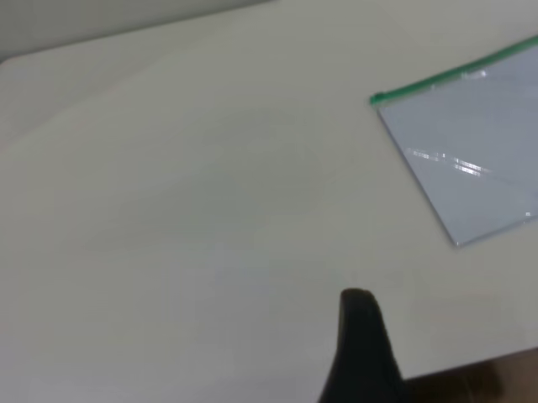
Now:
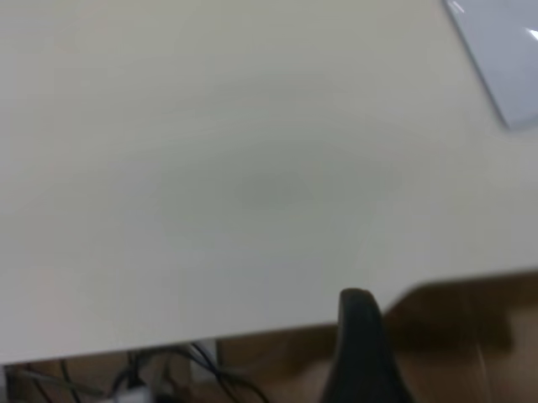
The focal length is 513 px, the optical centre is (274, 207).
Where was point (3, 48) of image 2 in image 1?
[30, 211]
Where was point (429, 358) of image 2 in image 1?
out of view
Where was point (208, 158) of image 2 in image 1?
[211, 289]
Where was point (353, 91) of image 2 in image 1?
[324, 219]
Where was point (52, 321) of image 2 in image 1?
out of view
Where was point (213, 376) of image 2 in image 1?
out of view
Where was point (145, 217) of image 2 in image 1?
[164, 348]
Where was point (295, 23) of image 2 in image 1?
[271, 166]
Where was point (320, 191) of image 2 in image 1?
[307, 308]
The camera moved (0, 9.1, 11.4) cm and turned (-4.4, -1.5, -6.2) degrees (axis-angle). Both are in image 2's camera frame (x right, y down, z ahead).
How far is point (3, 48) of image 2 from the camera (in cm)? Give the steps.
Same point in image 1: (30, 211)
Lens distortion: small
With the camera's turn undone = (30, 211) rotated by (4.4, 1.5, 6.2) degrees = (48, 146)
Disparity in y = 146 - 48 = 98 px
Pixels from centre = 146 - 207 = -61 px
Depth = (focal length · move down - pixels from centre · move ahead) / disparity = (513 · 9.1 - (-61) · 11.4) / 98 = (4668.3 - (-695.4)) / 98 = 5363.7 / 98 = 54.7 cm
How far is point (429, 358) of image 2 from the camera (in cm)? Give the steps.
Same point in image 1: out of view, so can't triangulate
Depth by eye ≈ 118.2 cm
